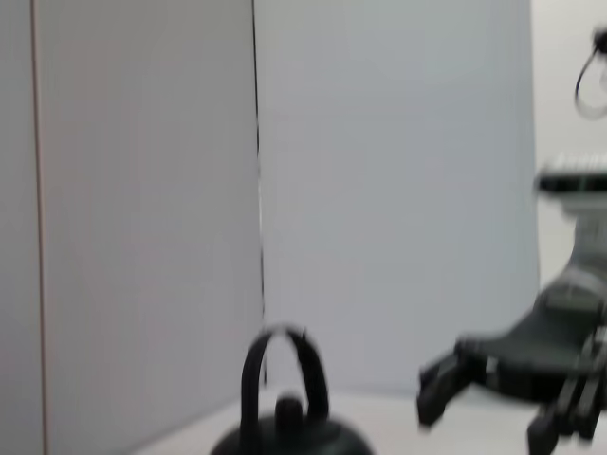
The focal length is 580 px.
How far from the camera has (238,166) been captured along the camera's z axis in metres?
0.85

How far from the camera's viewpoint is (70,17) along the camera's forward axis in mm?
584

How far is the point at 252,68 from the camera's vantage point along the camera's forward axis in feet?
2.92

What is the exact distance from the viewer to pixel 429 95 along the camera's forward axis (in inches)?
31.13

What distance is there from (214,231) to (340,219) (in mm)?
188

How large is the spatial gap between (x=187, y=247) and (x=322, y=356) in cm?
28.1

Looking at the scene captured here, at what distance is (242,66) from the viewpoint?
0.86m

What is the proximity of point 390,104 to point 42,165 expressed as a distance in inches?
18.48

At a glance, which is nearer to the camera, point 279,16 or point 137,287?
point 137,287

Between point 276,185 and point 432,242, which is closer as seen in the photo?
point 432,242

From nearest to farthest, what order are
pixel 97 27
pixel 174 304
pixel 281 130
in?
pixel 97 27 → pixel 174 304 → pixel 281 130

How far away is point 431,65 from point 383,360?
419mm

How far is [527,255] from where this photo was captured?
749 mm

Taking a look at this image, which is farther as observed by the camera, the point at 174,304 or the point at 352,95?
the point at 352,95

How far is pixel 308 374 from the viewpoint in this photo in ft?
1.46

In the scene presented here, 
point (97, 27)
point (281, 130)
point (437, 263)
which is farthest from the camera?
point (281, 130)

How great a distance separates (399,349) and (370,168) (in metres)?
0.26

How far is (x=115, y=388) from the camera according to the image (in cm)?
62.9

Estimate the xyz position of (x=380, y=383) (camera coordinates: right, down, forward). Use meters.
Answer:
(0.121, 0.222, 0.837)

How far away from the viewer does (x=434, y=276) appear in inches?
31.52

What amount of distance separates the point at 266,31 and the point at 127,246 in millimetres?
431

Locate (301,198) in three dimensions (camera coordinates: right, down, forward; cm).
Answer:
(0.6, -4.8, 88.0)

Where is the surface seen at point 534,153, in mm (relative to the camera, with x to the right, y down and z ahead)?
(304, -99, 747)
